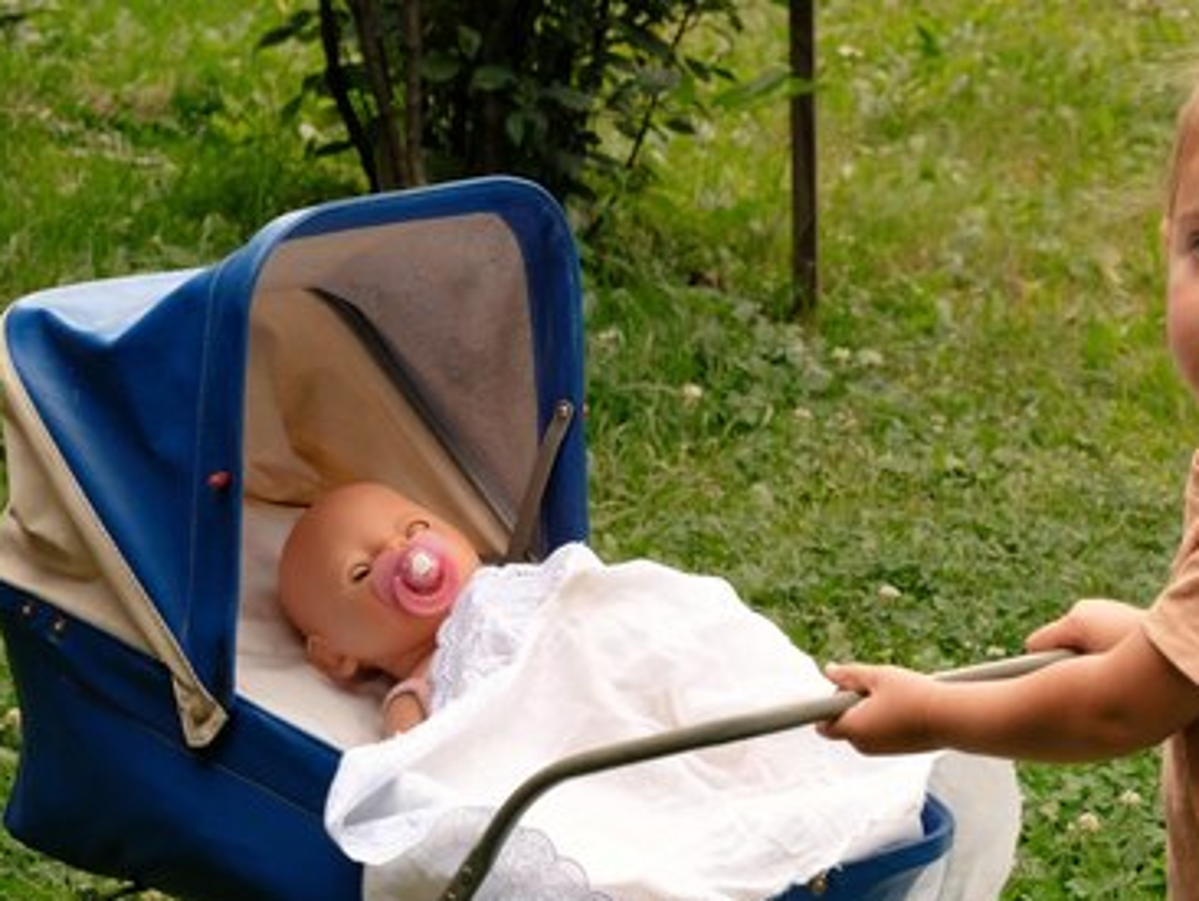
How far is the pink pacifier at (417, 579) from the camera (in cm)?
369.3
